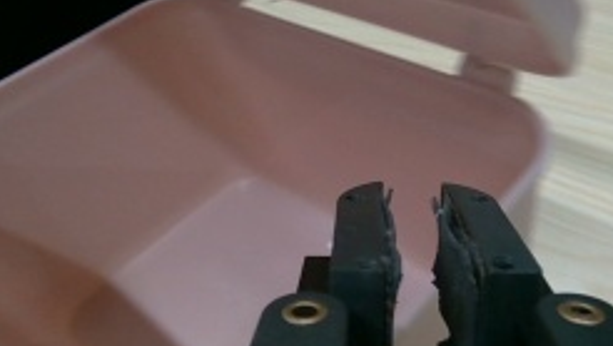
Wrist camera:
Checking the spot at x=494, y=317 against the spot at x=48, y=68, the farther from the camera turns out to be the spot at x=48, y=68.
The Euclidean distance from the spot at x=247, y=289 to the spot at x=175, y=103 measures 0.110 m.
Taking depth into account, the spot at x=205, y=212 and the spot at x=322, y=160 are 0.095 m apart.
Comparing the spot at x=556, y=187 and the spot at x=205, y=212, the more distant object is the spot at x=205, y=212.
The spot at x=175, y=103 has a depth from the camera of 0.309 m.
